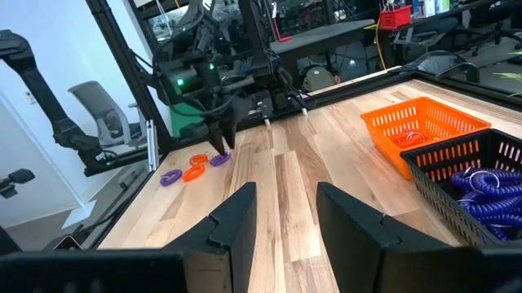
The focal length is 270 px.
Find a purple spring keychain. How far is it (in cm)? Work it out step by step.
Pixel: (171, 176)
Edge pixels: (160, 182), (182, 171)
Apparent size = √((182 − 160)² + (182 − 171)²) = 25 px
True size ≈ 5.2 cm
Depth = focal length × true size ÷ apparent size = 270 × 5.2 ÷ 25 = 56.2 cm
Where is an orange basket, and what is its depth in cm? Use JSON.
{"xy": [421, 117], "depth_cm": 44.5}
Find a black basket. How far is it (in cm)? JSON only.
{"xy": [488, 149], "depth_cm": 30.8}
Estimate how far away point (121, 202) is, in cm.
56.1
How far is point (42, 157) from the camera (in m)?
2.468
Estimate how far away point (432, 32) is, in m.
2.551
